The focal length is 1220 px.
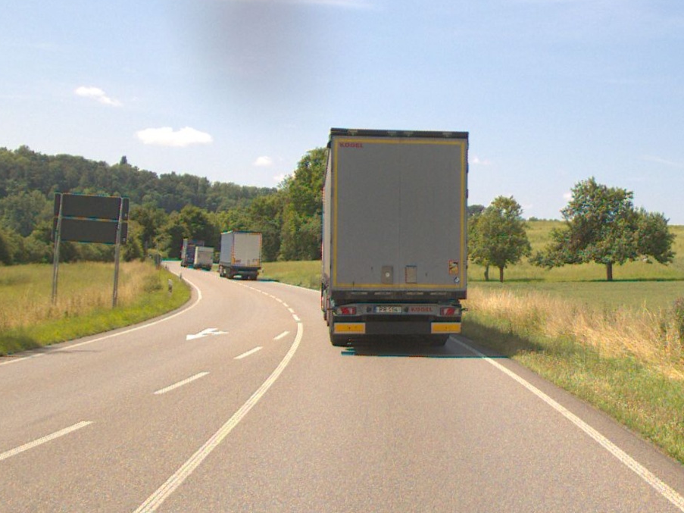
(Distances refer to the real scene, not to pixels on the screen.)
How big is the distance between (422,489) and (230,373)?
10150 mm

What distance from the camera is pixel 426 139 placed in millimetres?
21970

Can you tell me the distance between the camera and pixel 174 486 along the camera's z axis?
29.4ft

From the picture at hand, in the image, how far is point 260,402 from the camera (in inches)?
572

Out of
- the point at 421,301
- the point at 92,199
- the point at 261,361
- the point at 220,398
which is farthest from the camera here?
the point at 92,199

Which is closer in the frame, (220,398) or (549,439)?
(549,439)

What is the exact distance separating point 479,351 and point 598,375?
5.94m

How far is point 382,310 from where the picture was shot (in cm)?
2224

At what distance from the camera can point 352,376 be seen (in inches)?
708

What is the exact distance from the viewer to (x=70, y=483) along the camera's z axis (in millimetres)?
9187

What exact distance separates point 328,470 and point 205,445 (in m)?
1.73

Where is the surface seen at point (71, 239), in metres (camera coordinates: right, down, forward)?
(-9.17, -0.53, 43.04)

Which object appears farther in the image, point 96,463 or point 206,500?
point 96,463

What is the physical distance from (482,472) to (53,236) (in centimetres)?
3538

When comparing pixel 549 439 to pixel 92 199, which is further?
pixel 92 199

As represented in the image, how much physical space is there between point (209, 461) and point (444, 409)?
4.16 m

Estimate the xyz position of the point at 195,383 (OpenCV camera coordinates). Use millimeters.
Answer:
(-1977, 1645, 17000)

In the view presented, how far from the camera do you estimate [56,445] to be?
11153 mm

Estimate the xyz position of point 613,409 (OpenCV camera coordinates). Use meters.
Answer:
(3.04, 1.64, 13.50)

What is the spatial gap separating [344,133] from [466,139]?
2.20m

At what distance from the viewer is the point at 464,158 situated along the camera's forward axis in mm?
21756

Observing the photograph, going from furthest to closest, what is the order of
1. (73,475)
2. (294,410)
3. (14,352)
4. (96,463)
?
(14,352)
(294,410)
(96,463)
(73,475)

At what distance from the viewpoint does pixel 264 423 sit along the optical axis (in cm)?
1242
